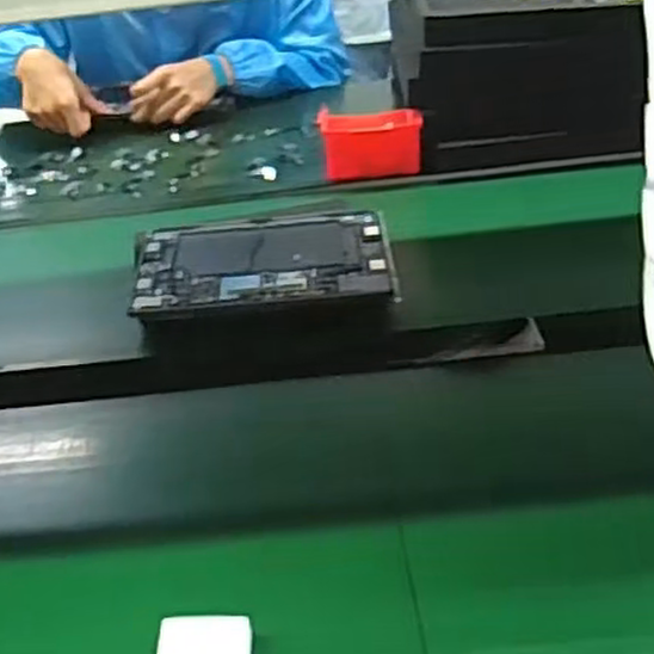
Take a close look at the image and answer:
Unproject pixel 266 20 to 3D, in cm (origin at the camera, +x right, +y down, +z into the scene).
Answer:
(-9.8, -49.9, 137.8)

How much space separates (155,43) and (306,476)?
0.939 m

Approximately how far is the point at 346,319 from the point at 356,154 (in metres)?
0.280

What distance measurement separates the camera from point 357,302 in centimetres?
84.1

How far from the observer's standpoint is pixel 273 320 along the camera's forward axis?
84.5 centimetres

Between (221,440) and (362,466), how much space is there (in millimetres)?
120

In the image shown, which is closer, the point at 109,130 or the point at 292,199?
the point at 292,199

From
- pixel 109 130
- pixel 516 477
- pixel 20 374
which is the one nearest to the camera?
pixel 516 477

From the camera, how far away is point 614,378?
2.378ft

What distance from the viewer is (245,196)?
1.079m

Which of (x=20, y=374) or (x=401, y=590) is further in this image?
(x=20, y=374)

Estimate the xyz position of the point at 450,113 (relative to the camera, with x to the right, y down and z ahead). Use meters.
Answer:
(0.142, -0.247, 1.000)

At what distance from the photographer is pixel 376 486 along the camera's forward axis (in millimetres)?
726

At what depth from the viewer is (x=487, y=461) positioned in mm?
718

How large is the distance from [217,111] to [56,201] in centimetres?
31.3

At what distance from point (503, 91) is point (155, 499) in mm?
584

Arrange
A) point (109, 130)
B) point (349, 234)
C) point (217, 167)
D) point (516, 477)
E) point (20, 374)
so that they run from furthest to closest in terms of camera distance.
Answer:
point (109, 130), point (217, 167), point (349, 234), point (20, 374), point (516, 477)

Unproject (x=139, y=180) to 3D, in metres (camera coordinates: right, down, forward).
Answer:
(-0.249, -0.193, 1.123)

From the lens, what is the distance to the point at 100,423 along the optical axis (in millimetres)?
741

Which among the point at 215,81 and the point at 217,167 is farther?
the point at 215,81

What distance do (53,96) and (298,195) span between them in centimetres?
43.1

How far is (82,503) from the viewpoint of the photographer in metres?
0.709

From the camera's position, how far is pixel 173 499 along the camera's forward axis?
0.714 meters
